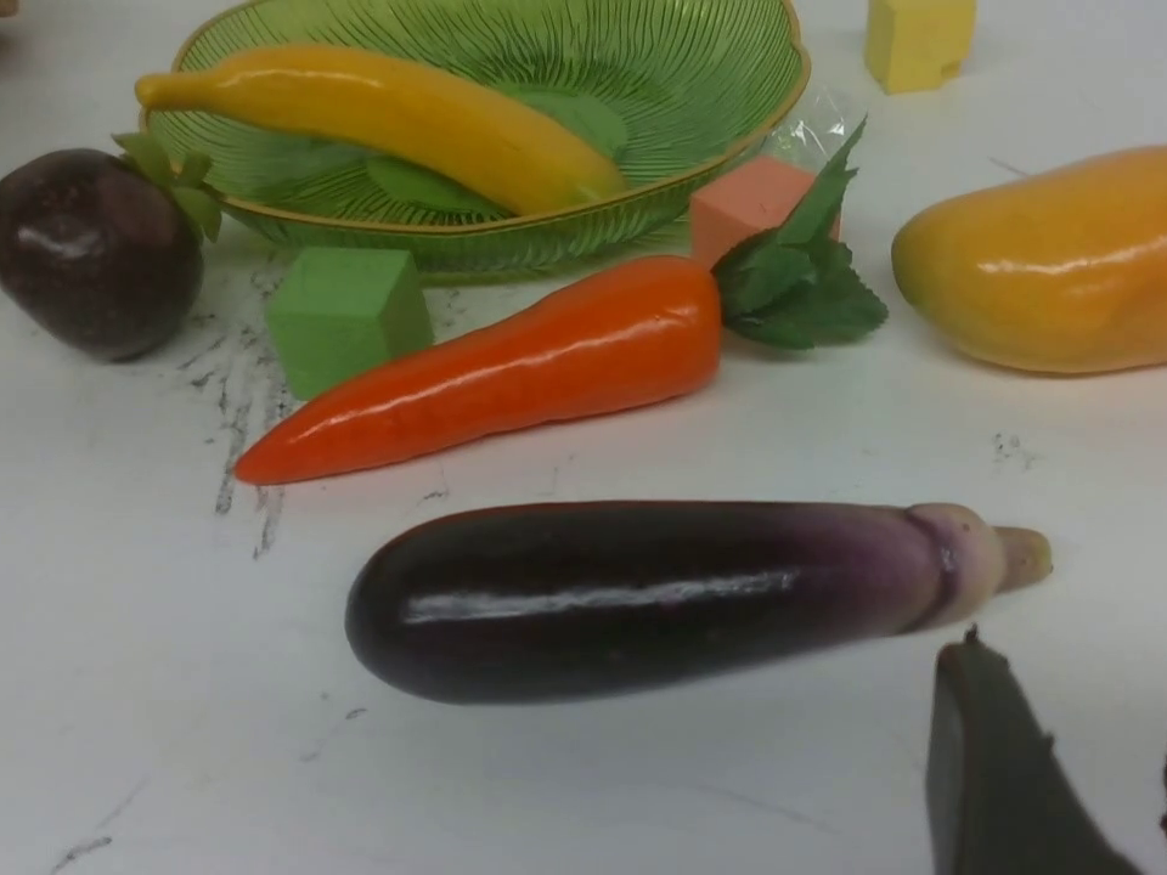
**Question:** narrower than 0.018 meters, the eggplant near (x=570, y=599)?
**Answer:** No.

